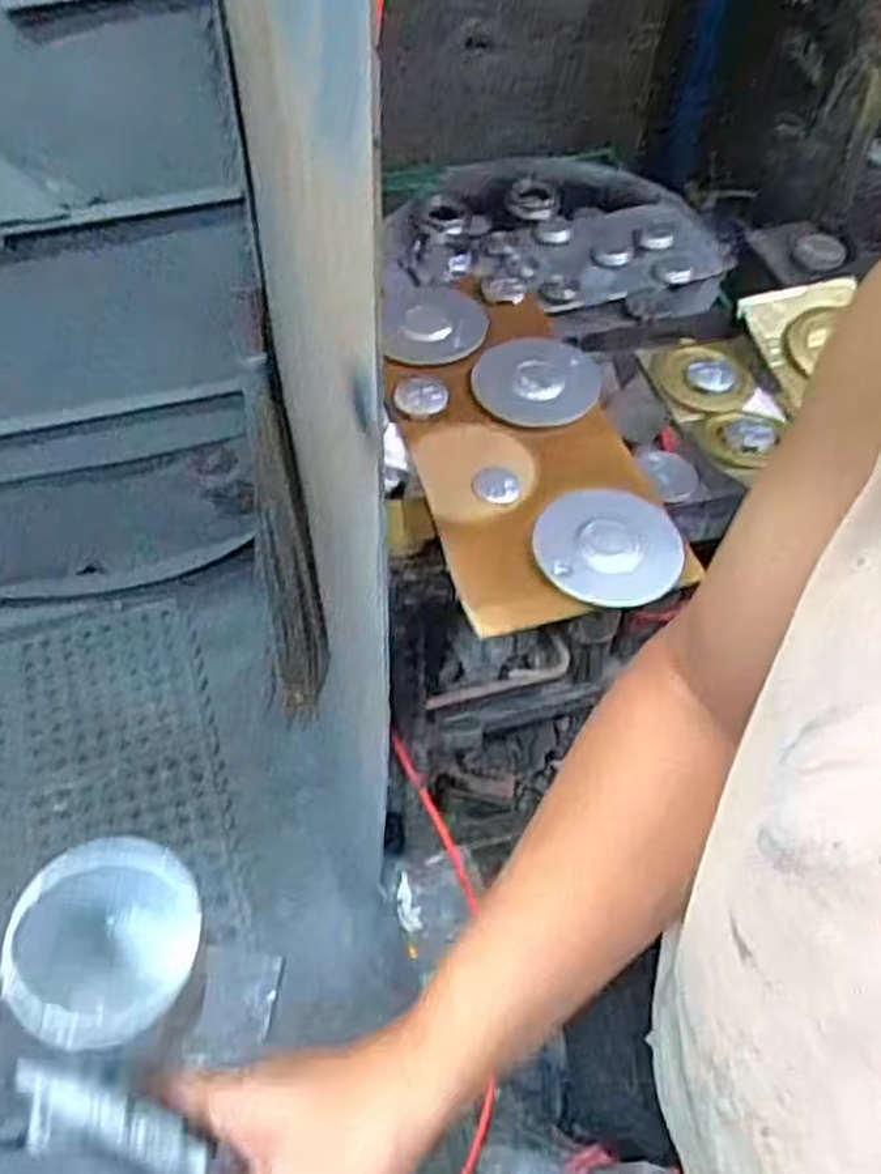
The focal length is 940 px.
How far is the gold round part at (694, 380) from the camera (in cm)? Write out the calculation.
Edges: (650, 380), (754, 380)
Physical size ~ 12.9 cm
Size in the image = 754 - 650 = 104 px
Depth = focal length * physical size / size in the image = 940 * 12.9 / 104 = 116.6 cm
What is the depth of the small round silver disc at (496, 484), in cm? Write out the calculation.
Edges: (472, 487), (521, 488)
Physical size ~ 5.2 cm
Size in the image = sqrt((521 - 472)**2 + (488 - 487)**2) = 49 px
Depth = focal length * physical size / size in the image = 940 * 5.2 / 49 = 99.8 cm
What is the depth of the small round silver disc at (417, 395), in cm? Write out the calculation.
Edges: (392, 397), (449, 397)
Physical size ~ 6.4 cm
Size in the image = 449 - 392 = 57 px
Depth = focal length * physical size / size in the image = 940 * 6.4 / 57 = 105.5 cm
